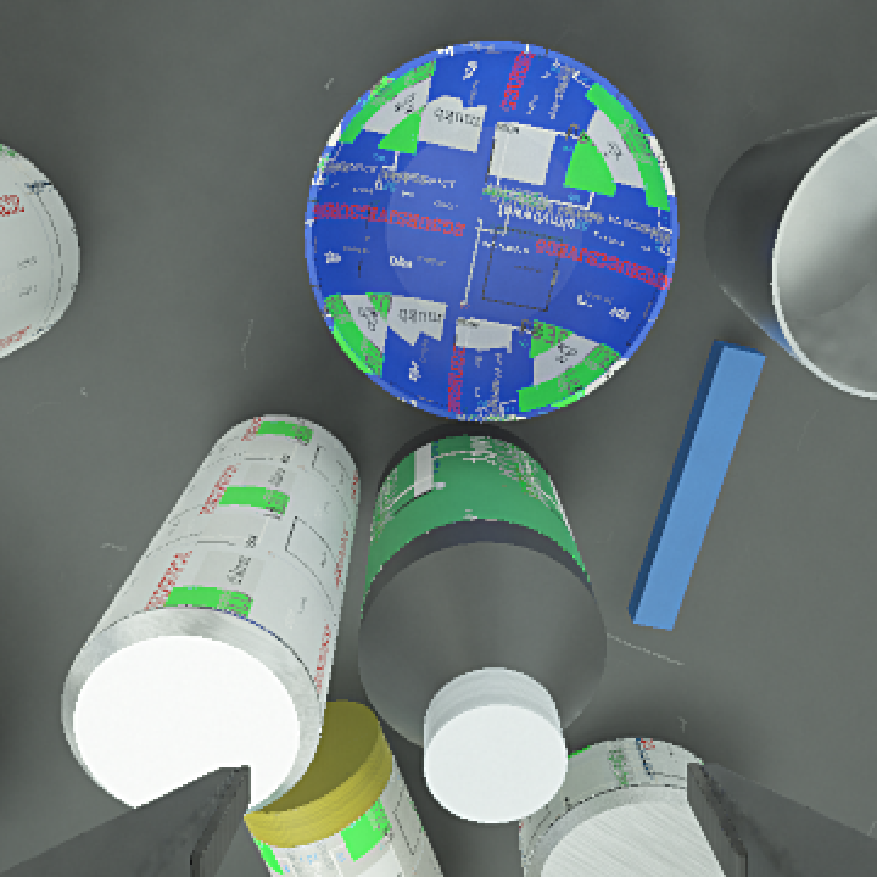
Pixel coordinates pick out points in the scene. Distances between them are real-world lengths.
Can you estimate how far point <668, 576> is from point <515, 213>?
about 0.14 m
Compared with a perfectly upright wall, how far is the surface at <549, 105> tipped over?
about 39°
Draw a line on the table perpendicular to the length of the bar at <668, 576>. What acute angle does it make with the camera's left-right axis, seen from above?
about 15°
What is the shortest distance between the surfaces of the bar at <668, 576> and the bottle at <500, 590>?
about 0.04 m
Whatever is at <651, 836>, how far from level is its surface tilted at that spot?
about 0°
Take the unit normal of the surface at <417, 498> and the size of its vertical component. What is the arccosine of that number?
about 90°
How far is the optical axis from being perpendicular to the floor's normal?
about 71°
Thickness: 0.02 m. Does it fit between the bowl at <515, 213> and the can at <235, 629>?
yes
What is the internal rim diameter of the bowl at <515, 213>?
about 0.10 m
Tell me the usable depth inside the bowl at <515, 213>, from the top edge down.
about 0.03 m
